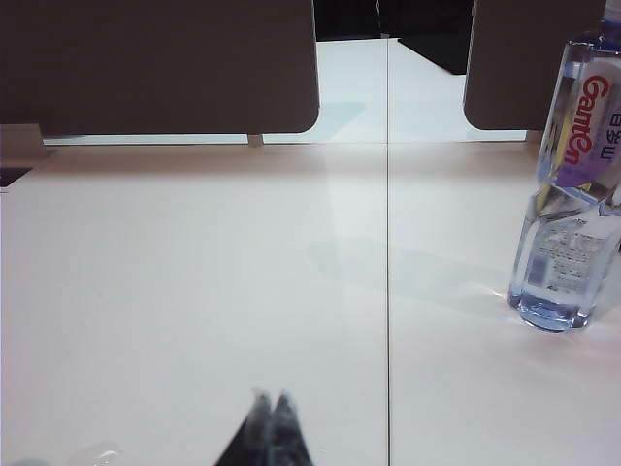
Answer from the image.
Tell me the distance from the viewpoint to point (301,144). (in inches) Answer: approx. 26.4 in
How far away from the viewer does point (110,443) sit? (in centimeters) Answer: approx. 28.6 cm
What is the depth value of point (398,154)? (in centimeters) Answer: approx. 61.9 cm
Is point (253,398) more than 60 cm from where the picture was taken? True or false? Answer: false
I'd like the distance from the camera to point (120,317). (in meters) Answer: approx. 0.381 m
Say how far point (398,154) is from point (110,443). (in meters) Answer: approx. 0.482 m
